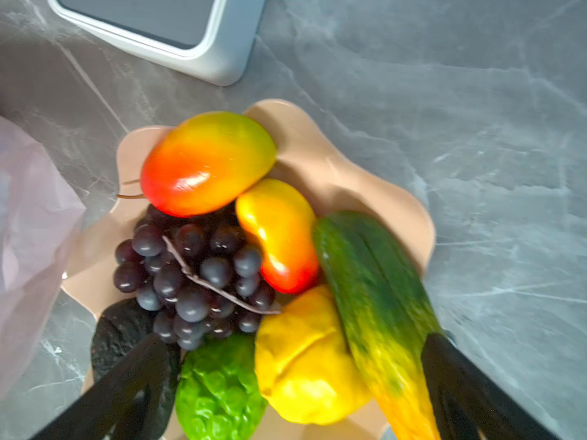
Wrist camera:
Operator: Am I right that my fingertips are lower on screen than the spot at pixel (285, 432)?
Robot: No.
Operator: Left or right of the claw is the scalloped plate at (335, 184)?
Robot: Right.
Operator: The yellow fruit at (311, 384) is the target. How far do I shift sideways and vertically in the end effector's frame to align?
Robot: You'd move 0.6 cm right and 6.4 cm down.
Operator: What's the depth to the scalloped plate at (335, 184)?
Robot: Depth: 17.9 cm.
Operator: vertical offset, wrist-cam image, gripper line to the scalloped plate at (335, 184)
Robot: That's 1.3 cm up, gripper frame.
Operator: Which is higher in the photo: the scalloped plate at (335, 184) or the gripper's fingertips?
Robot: The scalloped plate at (335, 184) is higher in the photo.
